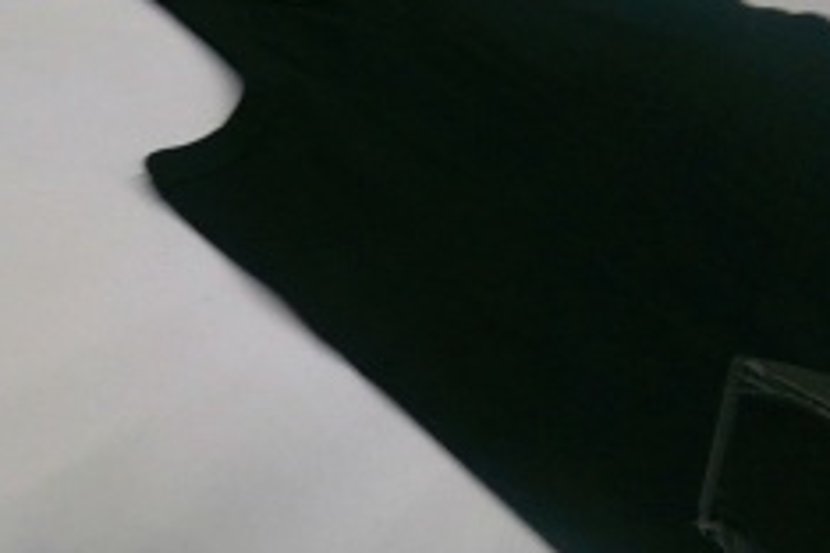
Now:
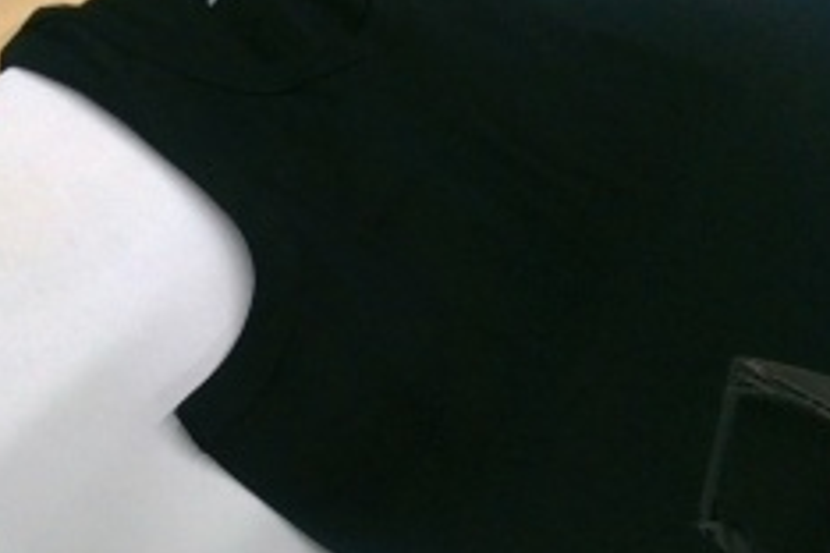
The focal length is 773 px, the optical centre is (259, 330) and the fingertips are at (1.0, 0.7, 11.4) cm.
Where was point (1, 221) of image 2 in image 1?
[38, 43]
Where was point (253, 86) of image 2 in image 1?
out of view
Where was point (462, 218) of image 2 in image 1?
[437, 94]
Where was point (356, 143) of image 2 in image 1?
[356, 40]
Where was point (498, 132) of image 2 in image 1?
[483, 52]
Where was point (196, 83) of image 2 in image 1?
out of view
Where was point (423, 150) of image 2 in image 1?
[413, 52]
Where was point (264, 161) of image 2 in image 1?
[273, 36]
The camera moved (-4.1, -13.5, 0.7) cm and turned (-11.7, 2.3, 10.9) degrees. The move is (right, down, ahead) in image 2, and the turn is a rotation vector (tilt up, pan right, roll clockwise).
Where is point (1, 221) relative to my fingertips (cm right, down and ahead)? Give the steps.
Match in image 1: (38, 43)
Lens distortion: small
With the camera's turn undone = (38, 43) rotated by (11.7, -2.3, -10.9) degrees = (-92, -101)
Disparity in y = -101 − 221 = -322 px
Pixels from centre = -101 − 330 = -431 px
Depth = (focal length × move down − pixels from centre × move ahead) / disparity = (773 × (-13.5) − (-431) × 0.7) / (-322) = (-10435.5 − (-301.7)) / (-322) = -10133.8 / (-322) = 31.5 cm
Right of the camera = (x − centre x) × depth / focal length = (1 − 259) × 31.5 / 773 = -10.5 cm
Down from the camera = (y − centre y) × depth / focal length = (221 − 330) × 31.5 / 773 = -4.4 cm
From the fingertips = (right, down, depth) − fingertips = (-10.5, -4.4, 31.5) − (1.0, 0.7, 11.4) = (-11.5, -5.1, 20.1) cm
Is that point where the fingertips would close? no
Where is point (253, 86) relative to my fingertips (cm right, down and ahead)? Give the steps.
Match in image 1: out of view, so can't triangulate
Depth ≈ 34.0 cm
Right of the camera = (x − centre x) × depth / focal length = (253 − 259) × 34.0 / 773 = -0.3 cm
Down from the camera = (y − centre y) × depth / focal length = (86 − 330) × 34.0 / 773 = -10.7 cm
From the fingertips = (right, down, depth) − fingertips = (-0.3, -10.7, 34.0) − (1.0, 0.7, 11.4) = (-1.3, -11.4, 22.6) cm
Is that point where the fingertips would close? no
